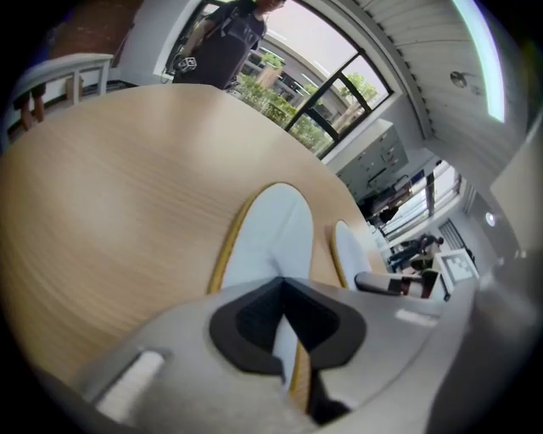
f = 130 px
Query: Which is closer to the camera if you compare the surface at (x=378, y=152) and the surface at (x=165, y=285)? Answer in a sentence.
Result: The surface at (x=165, y=285) is the nearer one.
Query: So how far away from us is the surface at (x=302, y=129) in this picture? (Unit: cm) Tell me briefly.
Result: Approximately 203.0 cm.
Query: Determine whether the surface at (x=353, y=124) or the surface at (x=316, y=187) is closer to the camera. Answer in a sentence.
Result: It looks like the surface at (x=316, y=187) is nearer.
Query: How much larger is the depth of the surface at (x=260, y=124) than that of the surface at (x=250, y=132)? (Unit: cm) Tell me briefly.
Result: by 9.9 cm
